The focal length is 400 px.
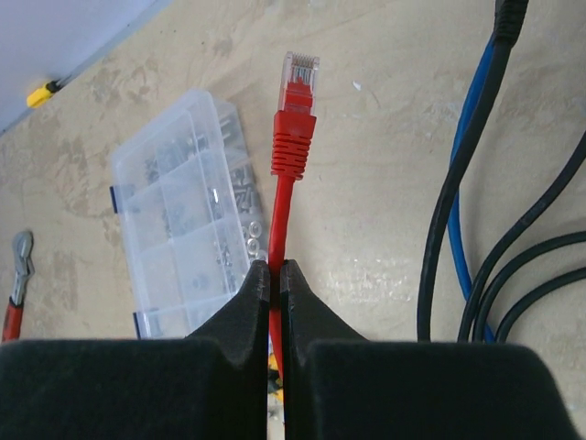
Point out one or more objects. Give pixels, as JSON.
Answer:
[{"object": "red cable", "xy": [281, 211]}]

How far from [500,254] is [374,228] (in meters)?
0.074

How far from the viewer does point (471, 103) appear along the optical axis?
0.200m

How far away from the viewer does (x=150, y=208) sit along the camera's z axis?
0.326m

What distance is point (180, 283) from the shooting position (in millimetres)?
308

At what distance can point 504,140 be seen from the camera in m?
0.207

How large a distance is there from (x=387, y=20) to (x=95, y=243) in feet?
1.316

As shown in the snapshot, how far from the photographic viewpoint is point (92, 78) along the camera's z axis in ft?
1.534

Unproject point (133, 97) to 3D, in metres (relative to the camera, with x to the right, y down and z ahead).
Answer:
(-0.169, -0.129, 0.415)

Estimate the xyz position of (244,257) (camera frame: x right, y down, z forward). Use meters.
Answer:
(-0.033, 0.025, 0.272)

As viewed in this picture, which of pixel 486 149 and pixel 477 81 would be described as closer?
pixel 477 81

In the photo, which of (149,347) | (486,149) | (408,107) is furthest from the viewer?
(408,107)

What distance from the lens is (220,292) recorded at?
284 millimetres

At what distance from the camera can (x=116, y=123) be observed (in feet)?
1.432

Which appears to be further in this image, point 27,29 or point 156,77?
point 27,29

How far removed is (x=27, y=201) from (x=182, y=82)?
408 millimetres

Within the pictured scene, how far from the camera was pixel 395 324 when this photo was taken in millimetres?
244

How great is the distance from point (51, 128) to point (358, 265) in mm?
498
